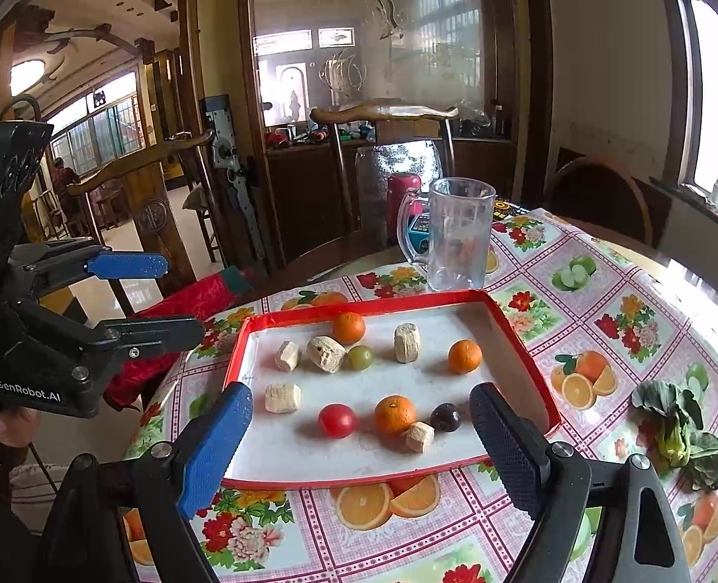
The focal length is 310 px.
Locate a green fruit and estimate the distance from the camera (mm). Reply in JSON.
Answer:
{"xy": [360, 357], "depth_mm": 308}

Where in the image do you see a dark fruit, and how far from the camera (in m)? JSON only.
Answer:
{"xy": [445, 418], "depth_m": 0.242}

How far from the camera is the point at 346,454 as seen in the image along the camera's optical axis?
0.241m

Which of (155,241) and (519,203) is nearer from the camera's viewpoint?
(155,241)

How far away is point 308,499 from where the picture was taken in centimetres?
21.0

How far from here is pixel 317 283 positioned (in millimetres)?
466

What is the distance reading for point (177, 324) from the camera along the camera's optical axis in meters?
0.126

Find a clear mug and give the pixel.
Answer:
(458, 233)

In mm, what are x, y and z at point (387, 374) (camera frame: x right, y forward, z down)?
(29, 311, 85)

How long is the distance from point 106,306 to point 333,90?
2.157 m

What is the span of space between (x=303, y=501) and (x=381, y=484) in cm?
6.6

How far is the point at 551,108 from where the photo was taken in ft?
4.176

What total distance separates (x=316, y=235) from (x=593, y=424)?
1.298 metres

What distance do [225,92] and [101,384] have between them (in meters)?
1.360

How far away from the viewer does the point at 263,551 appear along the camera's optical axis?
169mm

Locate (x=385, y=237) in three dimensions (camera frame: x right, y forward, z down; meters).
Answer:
(0.055, 0.632, -0.112)

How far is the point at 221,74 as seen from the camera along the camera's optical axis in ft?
3.183

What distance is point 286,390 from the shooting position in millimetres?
270

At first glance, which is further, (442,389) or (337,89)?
(337,89)

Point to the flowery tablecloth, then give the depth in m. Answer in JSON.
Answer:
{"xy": [605, 306], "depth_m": 0.324}

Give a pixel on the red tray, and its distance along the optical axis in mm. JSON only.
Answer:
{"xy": [486, 399], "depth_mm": 99}

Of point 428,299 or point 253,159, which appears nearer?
point 428,299
